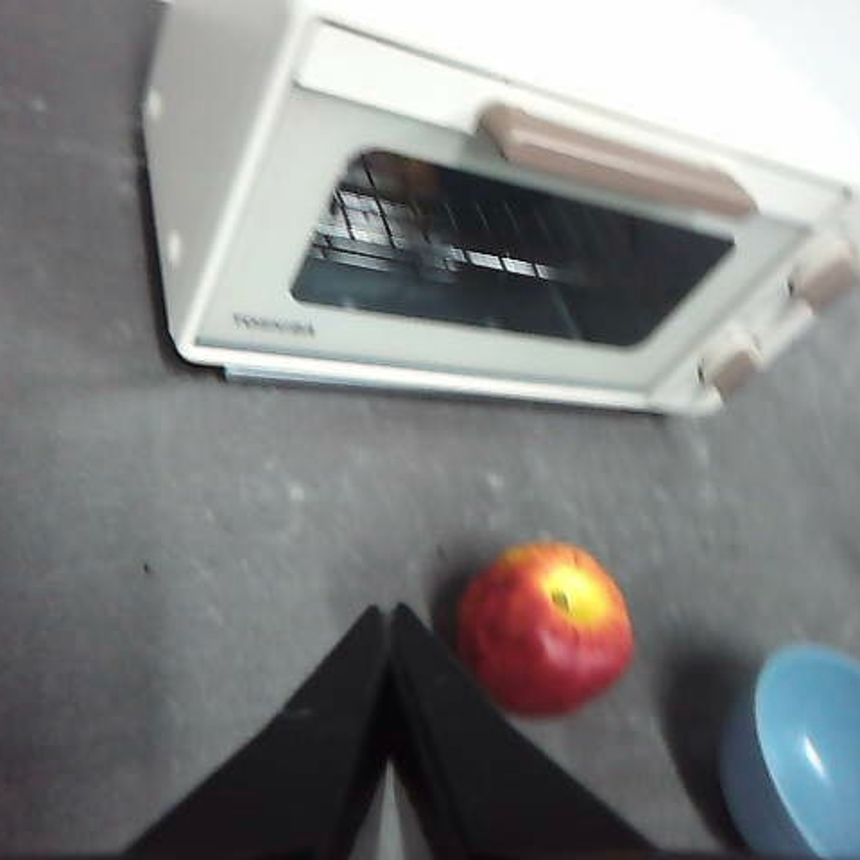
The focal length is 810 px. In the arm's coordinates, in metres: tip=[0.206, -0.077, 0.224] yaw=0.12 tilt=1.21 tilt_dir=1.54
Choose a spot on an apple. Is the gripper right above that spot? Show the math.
Apple: at (545, 644)
Where the gripper would land: below the picture
Gap right in the picture ≈ 0.125 m
Gap up in the picture ≈ 0.112 m
Picture right, in the arm's axes = (cos(yaw), sin(yaw)) = (cos(0.12), sin(0.12)) = (0.993, 0.120)
Picture up, in the arm's axes = (-sin(yaw), cos(yaw)) = (-0.120, 0.993)
Move = gap right × picture right + gap up × picture up = 0.125 × (0.993, 0.120) + 0.112 × (-0.120, 0.993) = (0.111, 0.126) m
Target = tip + move = (0.206, -0.077) + (0.111, 0.126) = (0.317, 0.049) m
Length of the move = √(0.111² + 0.126²) = 0.168 m
Lined up (within 0.02 m)? 0.168 ≥ 0.02, so no
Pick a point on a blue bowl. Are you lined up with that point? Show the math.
Blue bowl: at (832, 769)
Where the gripper would land: below the picture
Gap right in the picture ≈ 0.317 m
Gap up in the picture ≈ 0.114 m
Picture right, in the arm's axes = (cos(yaw), sin(yaw)) = (cos(0.12), sin(0.12)) = (0.993, 0.120)
Picture up, in the arm's axes = (-sin(yaw), cos(yaw)) = (-0.120, 0.993)
Move = gap right × picture right + gap up × picture up = 0.317 × (0.993, 0.120) + 0.114 × (-0.120, 0.993) = (0.301, 0.151) m
Target = tip + move = (0.206, -0.077) + (0.301, 0.151) = (0.507, 0.074) m
Length of the move = √(0.301² + 0.151²) = 0.337 m
Lined up (within 0.02 m)? 0.337 ≥ 0.02, so no
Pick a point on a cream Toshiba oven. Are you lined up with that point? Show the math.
Cream Toshiba oven: at (597, 205)
Where the gripper would land: below the picture
Gap right in the picture ≈ 0.117 m
Gap up in the picture ≈ 0.277 m
Picture right, in the arm's axes = (cos(yaw), sin(yaw)) = (cos(0.12), sin(0.12)) = (0.993, 0.120)
Picture up, in the arm's axes = (-sin(yaw), cos(yaw)) = (-0.120, 0.993)
Move = gap right × picture right + gap up × picture up = 0.117 × (0.993, 0.120) + 0.277 × (-0.120, 0.993) = (0.083, 0.289) m
Target = tip + move = (0.206, -0.077) + (0.083, 0.289) = (0.289, 0.212) m
Length of the move = √(0.083² + 0.289²) = 0.301 m
Lined up (within 0.02 m)? 0.301 ≥ 0.02, so no
